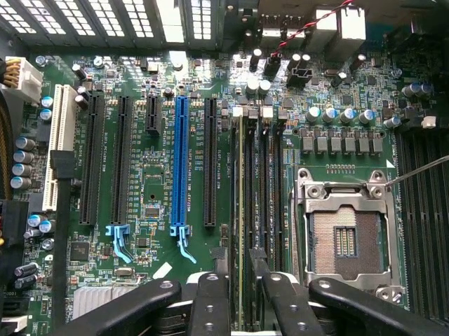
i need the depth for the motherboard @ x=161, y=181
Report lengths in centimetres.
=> 19.5 centimeters
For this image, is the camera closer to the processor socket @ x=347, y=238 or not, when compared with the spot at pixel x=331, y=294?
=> nope
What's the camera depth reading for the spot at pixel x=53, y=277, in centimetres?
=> 17.5 centimeters
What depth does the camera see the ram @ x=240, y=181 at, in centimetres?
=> 19.5 centimeters
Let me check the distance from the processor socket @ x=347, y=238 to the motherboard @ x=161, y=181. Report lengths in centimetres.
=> 13.7 centimeters
